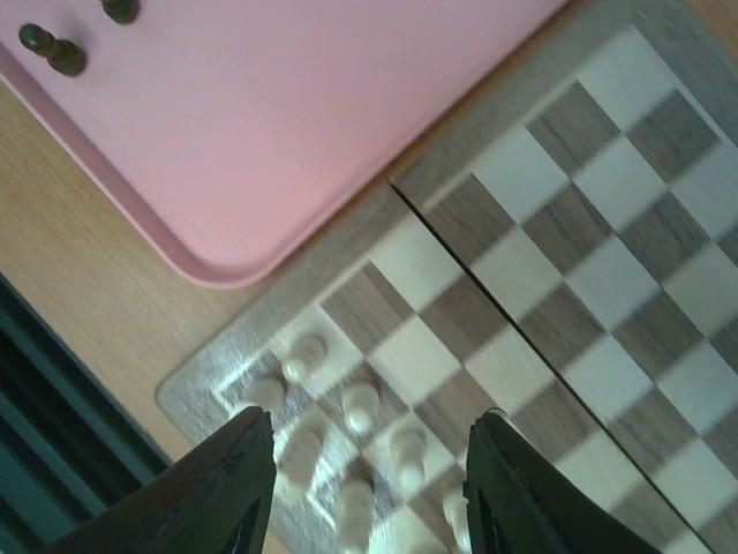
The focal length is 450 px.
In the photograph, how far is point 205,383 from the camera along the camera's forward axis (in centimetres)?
20.1

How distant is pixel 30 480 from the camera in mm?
231

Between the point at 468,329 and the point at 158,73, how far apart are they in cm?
19.2

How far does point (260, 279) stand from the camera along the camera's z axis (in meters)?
0.223

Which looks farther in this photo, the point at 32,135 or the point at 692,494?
the point at 32,135

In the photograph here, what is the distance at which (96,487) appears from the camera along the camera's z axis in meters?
0.234

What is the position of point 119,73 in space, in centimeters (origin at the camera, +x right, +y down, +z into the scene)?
(-12.2, -9.9, 21.8)

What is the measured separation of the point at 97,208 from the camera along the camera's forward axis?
223 millimetres

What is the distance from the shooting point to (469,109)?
7.68 inches

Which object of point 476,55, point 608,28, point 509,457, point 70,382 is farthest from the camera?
point 70,382

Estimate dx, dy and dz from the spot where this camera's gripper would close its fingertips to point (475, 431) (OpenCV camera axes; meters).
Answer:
(0.020, -0.004, -0.007)

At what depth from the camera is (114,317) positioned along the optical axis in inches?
8.87

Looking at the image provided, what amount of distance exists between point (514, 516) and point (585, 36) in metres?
0.202

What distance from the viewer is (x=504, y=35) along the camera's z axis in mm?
215

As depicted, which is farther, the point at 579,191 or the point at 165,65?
the point at 165,65

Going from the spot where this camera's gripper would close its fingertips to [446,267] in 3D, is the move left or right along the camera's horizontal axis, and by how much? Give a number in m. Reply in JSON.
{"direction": "right", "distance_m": 0.032}

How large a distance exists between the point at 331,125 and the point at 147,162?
0.303 feet

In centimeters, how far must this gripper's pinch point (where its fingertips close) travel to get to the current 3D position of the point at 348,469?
11.9

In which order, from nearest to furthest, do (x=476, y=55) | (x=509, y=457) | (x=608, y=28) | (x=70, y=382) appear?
1. (x=509, y=457)
2. (x=608, y=28)
3. (x=476, y=55)
4. (x=70, y=382)

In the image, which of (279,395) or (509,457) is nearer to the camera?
(509,457)

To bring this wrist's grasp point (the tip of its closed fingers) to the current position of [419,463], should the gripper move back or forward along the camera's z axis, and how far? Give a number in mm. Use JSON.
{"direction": "forward", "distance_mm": 83}

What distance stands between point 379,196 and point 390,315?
5.2cm

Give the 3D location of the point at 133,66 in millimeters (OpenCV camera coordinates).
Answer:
(-115, -102, 218)

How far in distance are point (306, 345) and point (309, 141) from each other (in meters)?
0.098

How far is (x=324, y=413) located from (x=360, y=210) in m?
0.091

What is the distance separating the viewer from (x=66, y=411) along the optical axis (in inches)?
9.81

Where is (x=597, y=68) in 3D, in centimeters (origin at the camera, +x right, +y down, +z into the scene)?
(9.9, -9.0, 19.4)
